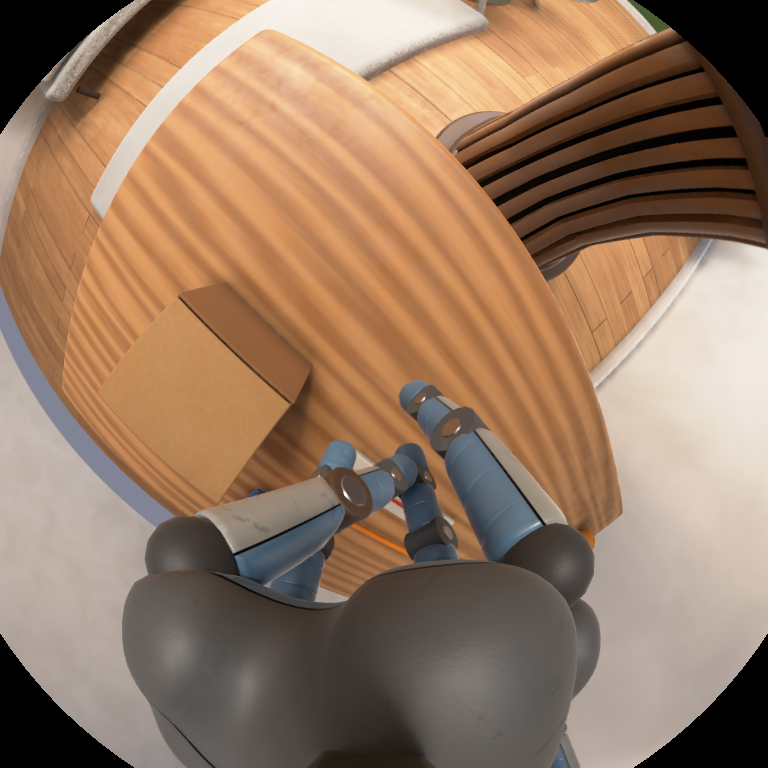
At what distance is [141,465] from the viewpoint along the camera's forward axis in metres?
0.422

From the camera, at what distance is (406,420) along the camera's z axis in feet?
1.266

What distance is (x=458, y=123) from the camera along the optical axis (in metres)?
0.522

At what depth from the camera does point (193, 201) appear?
23.8 cm

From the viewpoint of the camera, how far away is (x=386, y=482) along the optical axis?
118 millimetres

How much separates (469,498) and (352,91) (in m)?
0.403

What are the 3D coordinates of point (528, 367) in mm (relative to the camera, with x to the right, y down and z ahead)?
(207, -24, 358)

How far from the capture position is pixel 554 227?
511 mm

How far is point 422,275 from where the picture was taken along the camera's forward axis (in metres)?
0.302

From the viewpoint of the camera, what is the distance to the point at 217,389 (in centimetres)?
21.5

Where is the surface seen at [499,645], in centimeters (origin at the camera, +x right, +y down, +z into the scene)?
(1.2, 2.7, 1.8)

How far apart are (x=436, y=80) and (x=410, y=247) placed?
3.703 feet

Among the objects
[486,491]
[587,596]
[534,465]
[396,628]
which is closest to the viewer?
[396,628]

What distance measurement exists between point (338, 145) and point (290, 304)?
0.203 m

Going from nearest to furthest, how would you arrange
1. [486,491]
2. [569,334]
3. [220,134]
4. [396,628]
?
[396,628] → [486,491] → [220,134] → [569,334]

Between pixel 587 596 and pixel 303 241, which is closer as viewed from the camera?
pixel 303 241

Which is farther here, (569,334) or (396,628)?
(569,334)

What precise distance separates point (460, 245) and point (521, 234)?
18.08 inches

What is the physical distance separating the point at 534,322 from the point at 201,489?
428mm

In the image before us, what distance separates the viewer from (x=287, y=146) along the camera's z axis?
0.733ft

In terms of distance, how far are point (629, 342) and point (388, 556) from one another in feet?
5.110

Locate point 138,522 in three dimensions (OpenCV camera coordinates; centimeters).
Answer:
(-228.1, 128.7, 160.5)
